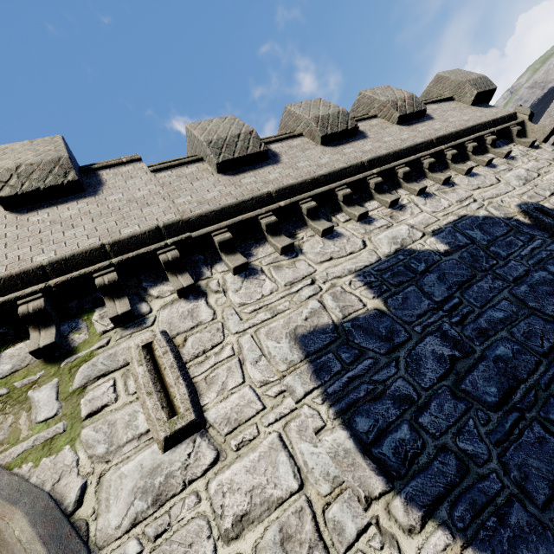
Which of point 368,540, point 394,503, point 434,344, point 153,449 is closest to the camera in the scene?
point 368,540

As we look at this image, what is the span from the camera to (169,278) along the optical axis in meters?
4.68

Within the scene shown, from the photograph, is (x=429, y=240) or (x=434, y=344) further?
(x=429, y=240)

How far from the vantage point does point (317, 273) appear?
199 inches

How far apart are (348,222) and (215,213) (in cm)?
284

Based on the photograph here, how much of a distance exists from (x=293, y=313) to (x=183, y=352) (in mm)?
1744

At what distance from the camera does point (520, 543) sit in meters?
2.72

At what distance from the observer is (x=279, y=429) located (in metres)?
3.31

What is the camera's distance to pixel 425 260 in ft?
17.5

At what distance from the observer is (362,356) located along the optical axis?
3996 millimetres

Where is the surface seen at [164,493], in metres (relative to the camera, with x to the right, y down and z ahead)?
(-1.17, 2.26, 2.88)

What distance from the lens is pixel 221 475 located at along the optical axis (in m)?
3.00

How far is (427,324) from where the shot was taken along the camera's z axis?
4.38 meters

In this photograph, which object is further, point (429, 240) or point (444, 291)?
point (429, 240)

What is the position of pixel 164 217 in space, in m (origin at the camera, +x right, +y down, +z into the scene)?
(-2.09, -1.11, 5.16)

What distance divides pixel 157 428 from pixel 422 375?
11.4 ft

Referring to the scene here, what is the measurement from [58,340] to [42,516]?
6.72 ft

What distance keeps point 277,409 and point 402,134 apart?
27.2 ft

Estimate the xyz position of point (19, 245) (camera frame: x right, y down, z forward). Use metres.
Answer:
(-4.26, -0.52, 4.58)

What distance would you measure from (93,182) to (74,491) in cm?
554

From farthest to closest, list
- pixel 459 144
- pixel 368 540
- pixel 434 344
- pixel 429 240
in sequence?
pixel 459 144 > pixel 429 240 > pixel 434 344 > pixel 368 540

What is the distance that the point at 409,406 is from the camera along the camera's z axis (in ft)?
11.7
